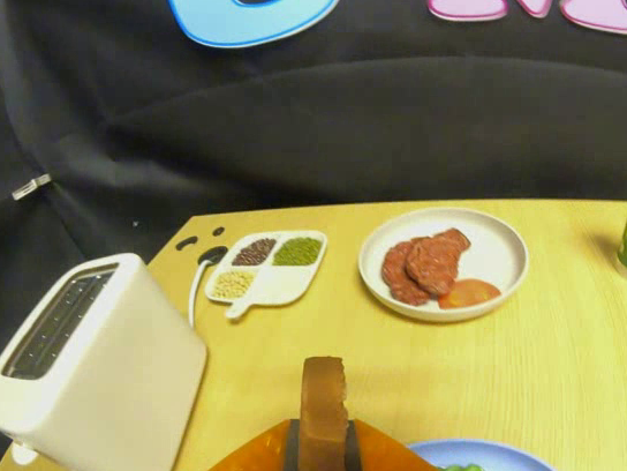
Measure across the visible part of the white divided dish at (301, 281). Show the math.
True span: about 16.7 cm
Opposite edges: (204, 288), (324, 253)
Apparent span = sqrt((324 - 204)^2 + (288 - 253)^2) = 125 px
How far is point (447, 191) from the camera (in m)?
0.589
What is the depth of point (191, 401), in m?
0.327
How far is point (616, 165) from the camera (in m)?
0.467
